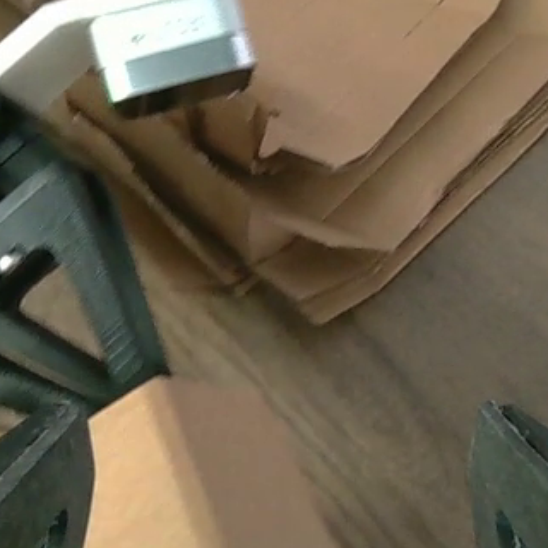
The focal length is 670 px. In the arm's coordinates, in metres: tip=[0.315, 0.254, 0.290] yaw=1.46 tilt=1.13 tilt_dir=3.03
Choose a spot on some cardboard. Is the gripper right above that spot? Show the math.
Cardboard: at (206, 523)
Where the gripper would land: (276, 546)
Offset right in the image ≈ -0.014 m
Offset up in the image ≈ 0.001 m
Image right, in the arm's axes = (cos(yaw), sin(yaw)) = (cos(1.46), sin(1.46)) = (0.111, 0.994)
Image up, in the arm's axes = (-sin(yaw), cos(yaw)) = (-0.994, 0.111)
Move = offset right × image right + offset up × image up = -0.014 × (0.111, 0.994) + 0.001 × (-0.994, 0.111) = (-0.003, -0.014) m
Target = tip + move = (0.315, 0.254) + (-0.003, -0.014) = (0.312, 0.240) m
Distance to move = √((-0.003)² + (-0.014)²) = 0.014 m
Lined up (within 0.02 m)? 0.014 < 0.02, so yes
